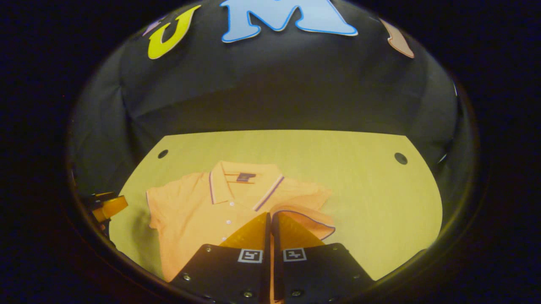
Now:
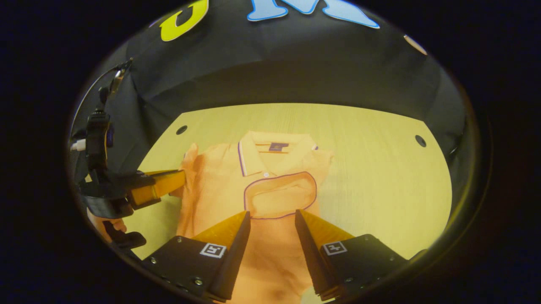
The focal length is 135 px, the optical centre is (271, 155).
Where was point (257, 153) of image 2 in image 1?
[225, 183]
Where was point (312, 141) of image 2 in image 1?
[278, 171]
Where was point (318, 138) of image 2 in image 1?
[289, 164]
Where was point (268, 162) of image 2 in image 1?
[234, 192]
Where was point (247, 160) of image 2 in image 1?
[215, 189]
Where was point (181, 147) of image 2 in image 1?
[162, 170]
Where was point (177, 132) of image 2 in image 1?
[159, 156]
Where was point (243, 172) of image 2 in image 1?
[212, 200]
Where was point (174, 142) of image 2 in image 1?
[156, 166]
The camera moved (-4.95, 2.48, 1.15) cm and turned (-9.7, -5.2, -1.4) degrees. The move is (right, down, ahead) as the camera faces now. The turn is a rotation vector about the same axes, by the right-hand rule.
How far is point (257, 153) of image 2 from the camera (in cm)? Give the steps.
In image 1: (225, 183)
Lens distortion: too large to triangulate
Depth ≈ 30.5 cm
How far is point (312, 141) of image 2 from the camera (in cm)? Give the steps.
In image 1: (278, 171)
Lens distortion: small
Corrected for the turn = (278, 171) rotated by (9.7, 5.2, 1.4) degrees = (290, 148)
Parallax in x = 290 - 312 = -22 px
Pixels from centre = 290 - 271 = 19 px
Depth = (focal length * move right - pixels from centre * move ahead) / parallax = (135 * (-4.95) - 19 * 1.15) / (-22) = (-668.25 - 21.85) / (-22) = -690.1 / (-22) = 31.4 cm
